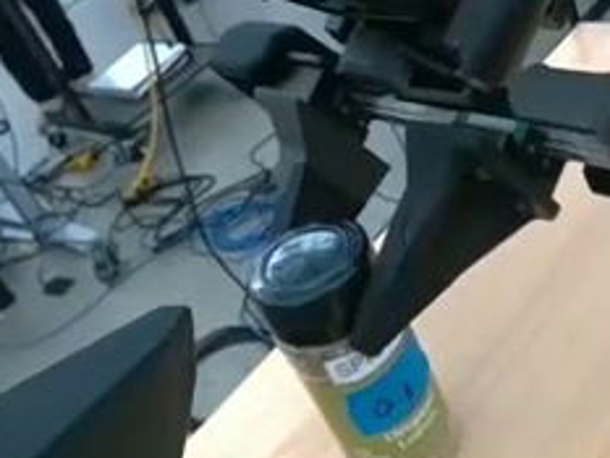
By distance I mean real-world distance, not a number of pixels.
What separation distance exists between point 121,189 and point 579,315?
2581 mm

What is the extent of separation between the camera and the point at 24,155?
3181mm

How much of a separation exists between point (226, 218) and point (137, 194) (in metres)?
0.46

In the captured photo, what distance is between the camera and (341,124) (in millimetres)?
320

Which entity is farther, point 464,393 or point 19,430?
point 464,393

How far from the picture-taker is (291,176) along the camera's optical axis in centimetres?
31.5

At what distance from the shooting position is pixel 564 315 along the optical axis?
1.204ft

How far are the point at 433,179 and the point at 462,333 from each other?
0.446 feet

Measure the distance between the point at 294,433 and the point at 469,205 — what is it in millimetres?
154

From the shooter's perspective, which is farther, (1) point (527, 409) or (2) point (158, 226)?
(2) point (158, 226)

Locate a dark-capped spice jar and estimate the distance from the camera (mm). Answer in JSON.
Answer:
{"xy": [359, 365], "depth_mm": 297}

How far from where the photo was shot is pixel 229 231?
7.718 feet

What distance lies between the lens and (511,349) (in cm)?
36.3

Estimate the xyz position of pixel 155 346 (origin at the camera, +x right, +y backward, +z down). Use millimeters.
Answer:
(-16, -94, 13)

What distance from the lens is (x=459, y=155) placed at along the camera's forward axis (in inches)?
10.27

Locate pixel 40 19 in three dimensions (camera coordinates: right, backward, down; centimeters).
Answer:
(-88.6, -288.5, -70.7)

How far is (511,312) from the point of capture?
0.38 m

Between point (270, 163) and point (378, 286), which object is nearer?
point (378, 286)
